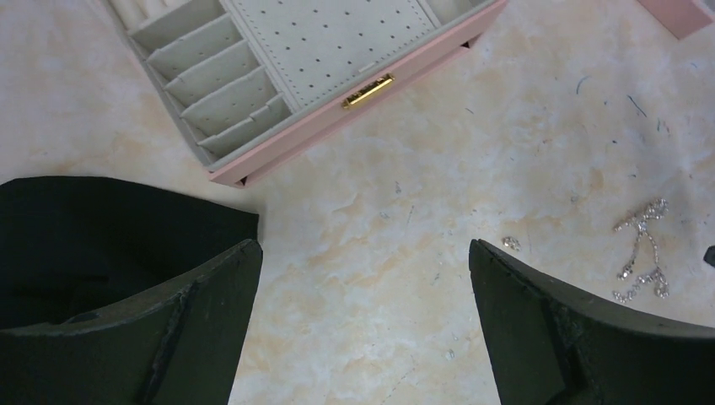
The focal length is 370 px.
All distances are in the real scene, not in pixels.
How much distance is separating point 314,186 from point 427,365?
0.176m

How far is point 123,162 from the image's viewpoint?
0.292 m

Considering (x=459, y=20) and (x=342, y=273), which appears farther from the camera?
(x=342, y=273)

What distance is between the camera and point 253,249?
141mm

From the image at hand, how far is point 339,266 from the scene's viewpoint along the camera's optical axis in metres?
0.300

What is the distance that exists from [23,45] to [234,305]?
1.080ft

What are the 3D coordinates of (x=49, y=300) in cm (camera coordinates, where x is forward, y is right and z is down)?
(24.3, -21.2, 6.6)

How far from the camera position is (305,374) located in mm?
295

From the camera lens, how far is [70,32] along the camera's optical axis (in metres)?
0.293

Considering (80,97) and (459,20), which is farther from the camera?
(80,97)

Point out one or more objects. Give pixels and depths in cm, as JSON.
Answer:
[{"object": "pink box", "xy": [278, 145], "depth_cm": 23.6}]

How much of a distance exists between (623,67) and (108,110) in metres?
0.442

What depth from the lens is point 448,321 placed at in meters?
0.304

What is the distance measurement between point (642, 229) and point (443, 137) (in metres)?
0.195

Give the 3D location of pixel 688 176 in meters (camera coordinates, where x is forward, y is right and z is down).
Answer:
(0.321, 0.289, -0.023)

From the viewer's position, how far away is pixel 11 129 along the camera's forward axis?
0.288 metres

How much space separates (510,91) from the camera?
1.029 feet

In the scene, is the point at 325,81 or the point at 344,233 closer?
the point at 325,81
